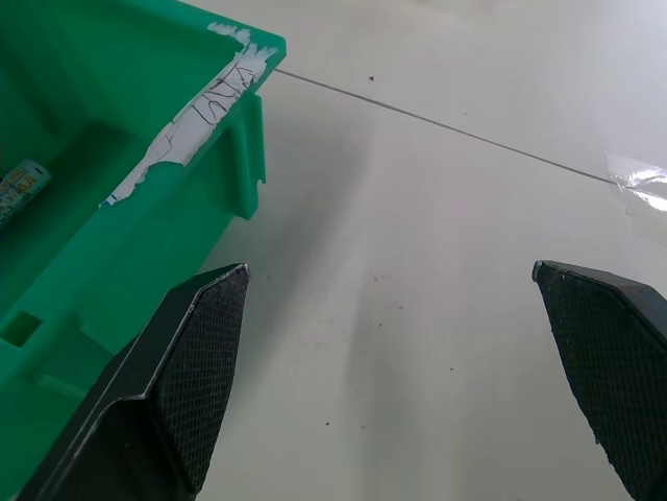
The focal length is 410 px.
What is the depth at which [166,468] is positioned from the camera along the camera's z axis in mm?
63

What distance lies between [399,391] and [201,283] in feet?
0.379

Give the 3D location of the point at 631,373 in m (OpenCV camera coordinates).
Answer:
(0.050, 0.020, 0.068)

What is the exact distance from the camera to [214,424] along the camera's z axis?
73mm

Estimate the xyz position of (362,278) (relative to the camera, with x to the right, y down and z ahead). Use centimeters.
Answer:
(1.6, 1.3, 19.4)

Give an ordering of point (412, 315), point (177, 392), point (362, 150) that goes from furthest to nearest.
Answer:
point (362, 150) > point (412, 315) > point (177, 392)

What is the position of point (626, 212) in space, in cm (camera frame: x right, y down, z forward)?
(17.5, -2.2, 23.8)

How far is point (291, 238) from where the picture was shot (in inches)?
7.87

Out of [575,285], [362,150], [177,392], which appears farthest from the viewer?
[362,150]

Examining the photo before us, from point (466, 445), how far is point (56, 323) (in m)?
0.144

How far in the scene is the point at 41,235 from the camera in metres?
0.192

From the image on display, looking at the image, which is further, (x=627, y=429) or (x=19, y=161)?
(x=19, y=161)

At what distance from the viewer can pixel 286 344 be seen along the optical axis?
17.3 centimetres

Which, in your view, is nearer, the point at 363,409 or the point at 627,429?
the point at 627,429

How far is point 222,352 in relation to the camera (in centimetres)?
7.9

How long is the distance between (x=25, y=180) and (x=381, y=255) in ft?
0.566

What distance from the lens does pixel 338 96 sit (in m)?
0.263

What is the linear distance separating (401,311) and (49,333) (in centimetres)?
13.6

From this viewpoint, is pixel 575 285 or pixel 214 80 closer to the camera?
pixel 575 285

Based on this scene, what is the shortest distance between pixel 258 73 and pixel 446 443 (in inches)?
6.02

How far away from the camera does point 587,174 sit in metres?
0.252

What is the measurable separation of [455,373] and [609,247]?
4.77 inches

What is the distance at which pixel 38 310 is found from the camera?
3.66 inches
